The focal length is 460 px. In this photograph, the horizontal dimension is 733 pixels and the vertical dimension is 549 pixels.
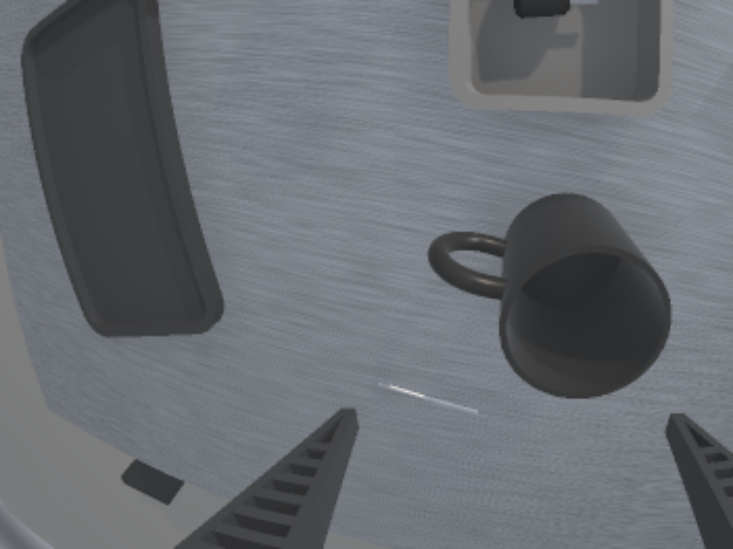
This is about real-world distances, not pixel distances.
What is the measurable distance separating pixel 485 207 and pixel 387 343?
0.111 metres

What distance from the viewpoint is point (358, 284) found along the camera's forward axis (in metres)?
0.291

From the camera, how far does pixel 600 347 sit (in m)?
0.203

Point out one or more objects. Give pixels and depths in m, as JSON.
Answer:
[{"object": "mug", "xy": [569, 303], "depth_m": 0.252}]

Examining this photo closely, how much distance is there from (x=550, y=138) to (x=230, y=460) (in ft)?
1.251

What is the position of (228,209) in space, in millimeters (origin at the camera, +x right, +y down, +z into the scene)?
(-93, -41, 299)

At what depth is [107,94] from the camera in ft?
0.964

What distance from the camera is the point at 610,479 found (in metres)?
0.300

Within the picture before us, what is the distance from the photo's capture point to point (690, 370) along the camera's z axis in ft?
0.816

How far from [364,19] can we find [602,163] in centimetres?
15.4

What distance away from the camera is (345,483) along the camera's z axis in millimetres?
372

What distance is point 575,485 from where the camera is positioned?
1.020 feet

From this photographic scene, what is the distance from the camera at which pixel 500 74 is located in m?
0.216

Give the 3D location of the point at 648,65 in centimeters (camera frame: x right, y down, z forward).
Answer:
(12.8, -9.9, 17.3)
